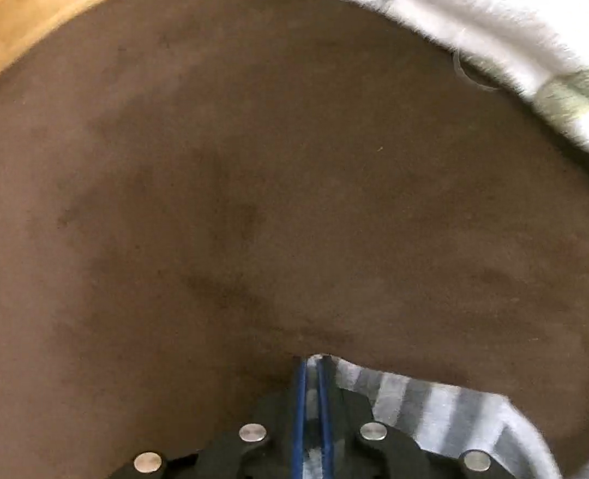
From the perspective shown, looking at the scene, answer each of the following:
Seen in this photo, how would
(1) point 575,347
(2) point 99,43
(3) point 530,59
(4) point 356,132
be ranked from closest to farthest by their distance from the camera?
(1) point 575,347
(4) point 356,132
(3) point 530,59
(2) point 99,43

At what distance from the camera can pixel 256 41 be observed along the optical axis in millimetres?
197

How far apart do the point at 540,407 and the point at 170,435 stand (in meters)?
0.141

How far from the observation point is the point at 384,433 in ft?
0.233

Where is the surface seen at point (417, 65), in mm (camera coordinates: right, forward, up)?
(73, 176, 109)

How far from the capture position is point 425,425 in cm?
9.2

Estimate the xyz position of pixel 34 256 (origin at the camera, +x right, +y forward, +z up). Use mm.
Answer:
(-138, 139, -4)

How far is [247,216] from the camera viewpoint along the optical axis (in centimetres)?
13.6

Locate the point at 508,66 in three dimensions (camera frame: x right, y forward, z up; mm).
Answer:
(148, 179, 129)

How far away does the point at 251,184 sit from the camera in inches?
5.63

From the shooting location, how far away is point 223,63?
18.9 cm

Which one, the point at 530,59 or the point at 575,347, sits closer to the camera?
the point at 575,347

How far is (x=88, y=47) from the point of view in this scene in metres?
0.238

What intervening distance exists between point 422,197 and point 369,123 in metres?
0.047

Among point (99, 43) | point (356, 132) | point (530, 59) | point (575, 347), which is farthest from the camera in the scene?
point (99, 43)

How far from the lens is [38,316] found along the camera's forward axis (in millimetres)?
124

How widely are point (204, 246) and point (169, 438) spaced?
76mm

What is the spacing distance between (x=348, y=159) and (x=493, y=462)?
0.417 ft

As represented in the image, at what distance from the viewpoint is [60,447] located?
9.6cm

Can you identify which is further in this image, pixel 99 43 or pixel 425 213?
pixel 99 43

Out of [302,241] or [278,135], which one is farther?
[278,135]

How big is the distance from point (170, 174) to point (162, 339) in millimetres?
77

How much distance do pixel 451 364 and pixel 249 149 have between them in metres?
0.125
